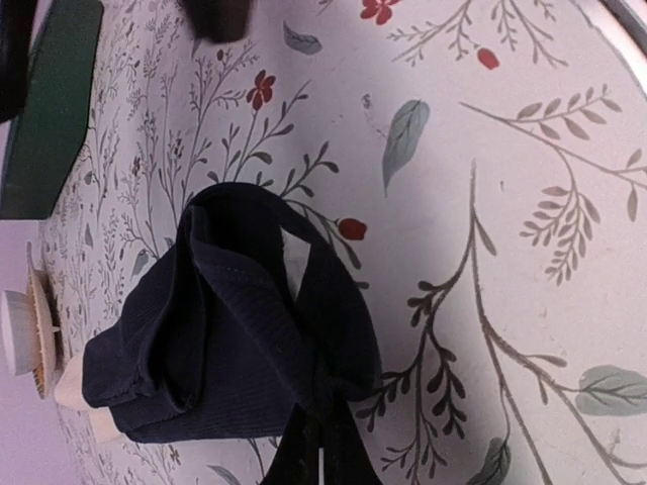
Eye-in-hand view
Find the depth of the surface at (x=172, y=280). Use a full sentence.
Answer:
The surface at (x=172, y=280) sits 149 millimeters from the camera.
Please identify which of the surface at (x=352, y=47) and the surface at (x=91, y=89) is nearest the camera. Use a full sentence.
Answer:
The nearer to the camera, of the surface at (x=352, y=47) and the surface at (x=91, y=89), is the surface at (x=352, y=47).
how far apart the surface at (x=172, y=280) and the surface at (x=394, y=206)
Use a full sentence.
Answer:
The 3D distance between the surface at (x=172, y=280) and the surface at (x=394, y=206) comes to 106 millimeters.
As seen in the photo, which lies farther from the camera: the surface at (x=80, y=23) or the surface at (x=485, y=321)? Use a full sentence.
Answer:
Of the surface at (x=80, y=23) and the surface at (x=485, y=321), the more remote from the camera is the surface at (x=80, y=23).
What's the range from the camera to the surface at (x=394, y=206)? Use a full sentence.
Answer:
The surface at (x=394, y=206) has a depth from the camera of 104 millimeters.
